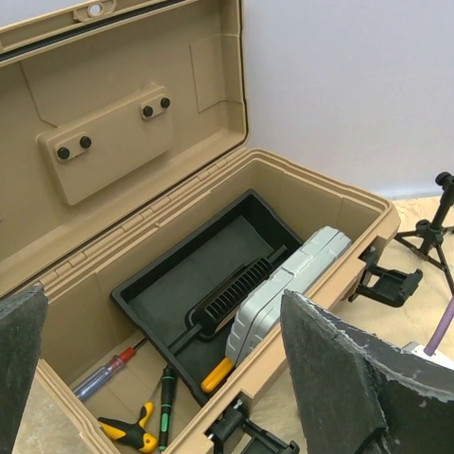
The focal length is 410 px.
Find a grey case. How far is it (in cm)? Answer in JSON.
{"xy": [304, 267], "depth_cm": 47.7}
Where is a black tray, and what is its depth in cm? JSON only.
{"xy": [245, 232], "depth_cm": 64.1}
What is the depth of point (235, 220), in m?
0.641
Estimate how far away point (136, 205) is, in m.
0.522
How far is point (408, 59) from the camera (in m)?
0.626
